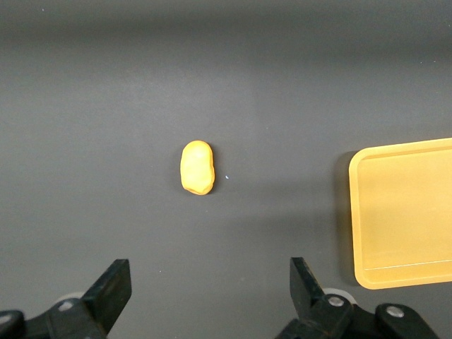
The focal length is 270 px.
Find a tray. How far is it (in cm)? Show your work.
Location: (400, 183)
Edges: (399, 144), (407, 286)
Size in the image = √((407 − 399)² + (286 − 144)²) = 142 px
Real size ≈ 25.9 cm
Depth = focal length × real size ÷ size in the image = 270 × 25.9 ÷ 142 = 49.2 cm
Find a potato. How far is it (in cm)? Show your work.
Location: (196, 160)
Edges: (197, 140), (197, 193)
Size in the image = 193 − 140 = 53 px
Real size ≈ 8.8 cm
Depth = focal length × real size ÷ size in the image = 270 × 8.8 ÷ 53 = 44.8 cm
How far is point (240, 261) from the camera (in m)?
0.519
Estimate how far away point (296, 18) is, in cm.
46.2
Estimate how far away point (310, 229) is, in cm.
51.0
